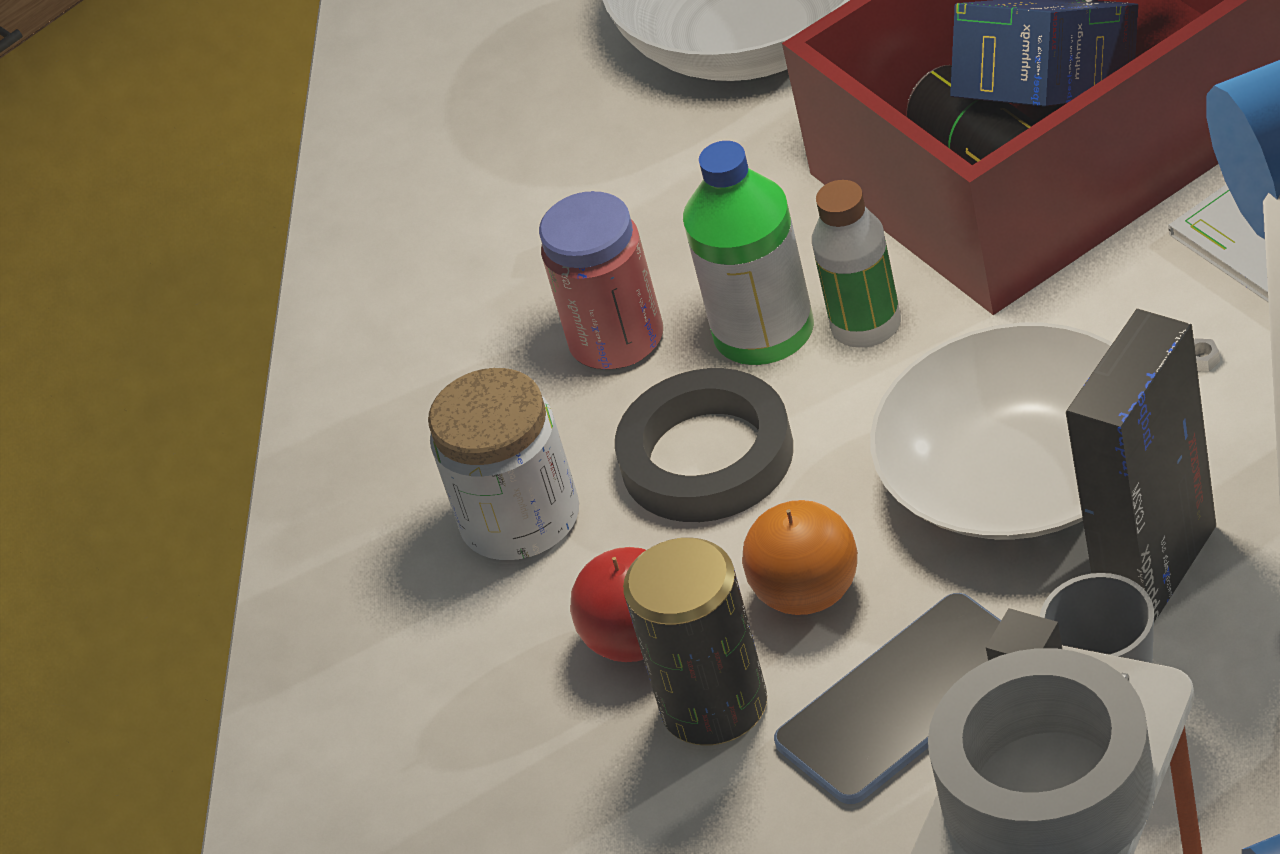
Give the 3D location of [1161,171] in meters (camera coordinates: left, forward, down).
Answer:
(-0.346, 2.402, -0.169)

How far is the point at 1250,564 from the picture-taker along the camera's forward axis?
7.185 feet

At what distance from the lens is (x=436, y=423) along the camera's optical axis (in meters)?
2.258

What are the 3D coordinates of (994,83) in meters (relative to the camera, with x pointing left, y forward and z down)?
(-0.235, 2.404, -0.228)

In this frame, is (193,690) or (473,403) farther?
(193,690)

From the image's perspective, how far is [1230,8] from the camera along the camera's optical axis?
2.358m

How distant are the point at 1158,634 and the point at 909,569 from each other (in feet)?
0.542

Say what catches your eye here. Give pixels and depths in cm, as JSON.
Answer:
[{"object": "box", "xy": [1144, 457], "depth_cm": 208.6}, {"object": "jar", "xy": [502, 464], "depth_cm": 224.6}]

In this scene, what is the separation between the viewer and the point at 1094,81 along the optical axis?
7.975 feet

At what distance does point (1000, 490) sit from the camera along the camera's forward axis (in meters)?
2.265

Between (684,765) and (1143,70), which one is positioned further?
(1143,70)

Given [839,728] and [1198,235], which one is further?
[1198,235]

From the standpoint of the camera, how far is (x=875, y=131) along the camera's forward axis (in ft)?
7.784

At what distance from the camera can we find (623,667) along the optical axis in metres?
2.231

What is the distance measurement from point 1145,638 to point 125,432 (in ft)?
5.884

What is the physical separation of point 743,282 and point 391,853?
1.451 feet

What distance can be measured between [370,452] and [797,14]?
48.2 centimetres

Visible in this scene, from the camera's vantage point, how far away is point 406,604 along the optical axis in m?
2.303
